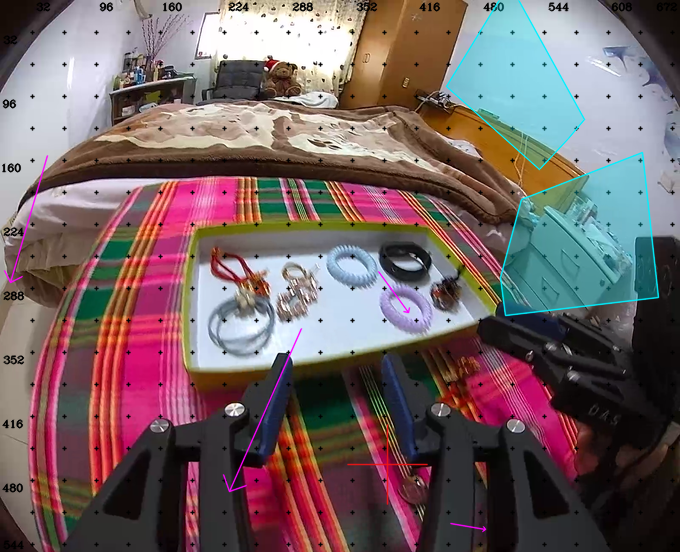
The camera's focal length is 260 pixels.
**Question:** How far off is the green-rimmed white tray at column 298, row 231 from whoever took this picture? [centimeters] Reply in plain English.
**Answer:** The camera is 26.2 cm from the green-rimmed white tray at column 298, row 231.

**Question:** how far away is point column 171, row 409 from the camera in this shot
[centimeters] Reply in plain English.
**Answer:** 13.4 cm, roughly.

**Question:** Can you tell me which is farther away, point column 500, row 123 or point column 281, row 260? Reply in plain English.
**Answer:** I think point column 500, row 123.

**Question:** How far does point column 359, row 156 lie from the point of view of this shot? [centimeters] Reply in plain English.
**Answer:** Roughly 76.8 cm.

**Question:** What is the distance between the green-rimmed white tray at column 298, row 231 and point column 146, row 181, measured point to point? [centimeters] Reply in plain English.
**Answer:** That's roughly 40.1 cm.

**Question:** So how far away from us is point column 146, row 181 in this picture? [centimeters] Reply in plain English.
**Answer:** About 39.1 cm.

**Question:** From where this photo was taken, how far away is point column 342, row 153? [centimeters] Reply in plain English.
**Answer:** About 81.6 cm.

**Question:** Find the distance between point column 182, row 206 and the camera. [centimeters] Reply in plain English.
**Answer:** It's roughly 28.9 cm from the lens.

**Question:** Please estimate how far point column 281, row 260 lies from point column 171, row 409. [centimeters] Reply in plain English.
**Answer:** About 17.0 cm, straight-line.

